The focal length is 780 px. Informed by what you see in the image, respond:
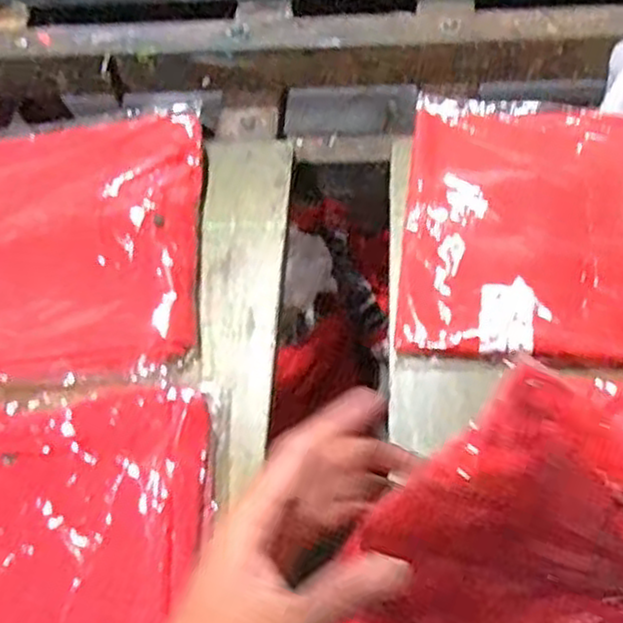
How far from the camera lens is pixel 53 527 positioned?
543 millimetres

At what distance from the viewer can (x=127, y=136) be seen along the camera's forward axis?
708 millimetres

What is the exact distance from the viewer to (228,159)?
72.3cm

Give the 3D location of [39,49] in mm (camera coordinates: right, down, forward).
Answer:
(-261, -253, 765)

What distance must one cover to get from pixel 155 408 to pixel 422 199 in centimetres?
27.8

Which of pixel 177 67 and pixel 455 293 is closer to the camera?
pixel 455 293

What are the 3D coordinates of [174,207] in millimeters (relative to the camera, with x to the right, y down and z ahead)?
(-113, -87, 657)

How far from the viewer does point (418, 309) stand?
1.982 ft

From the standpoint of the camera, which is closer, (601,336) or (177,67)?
(601,336)

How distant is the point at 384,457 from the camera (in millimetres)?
390

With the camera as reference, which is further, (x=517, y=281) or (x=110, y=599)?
(x=517, y=281)

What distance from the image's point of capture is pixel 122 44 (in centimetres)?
73.3

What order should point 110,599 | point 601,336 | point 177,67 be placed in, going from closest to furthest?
point 110,599 < point 601,336 < point 177,67

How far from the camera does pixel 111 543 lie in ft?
1.750

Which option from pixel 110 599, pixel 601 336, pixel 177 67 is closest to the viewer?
pixel 110 599

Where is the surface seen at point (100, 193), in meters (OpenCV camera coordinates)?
(-0.177, -0.100, 0.669)

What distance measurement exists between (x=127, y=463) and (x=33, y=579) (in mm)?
92

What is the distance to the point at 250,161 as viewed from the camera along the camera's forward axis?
71.6 cm

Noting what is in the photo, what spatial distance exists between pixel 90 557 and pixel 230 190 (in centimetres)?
32.7

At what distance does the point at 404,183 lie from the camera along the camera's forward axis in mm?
668

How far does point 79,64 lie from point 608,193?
51.0 centimetres

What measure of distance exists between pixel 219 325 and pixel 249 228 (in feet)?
0.297

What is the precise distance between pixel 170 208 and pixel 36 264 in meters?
0.115
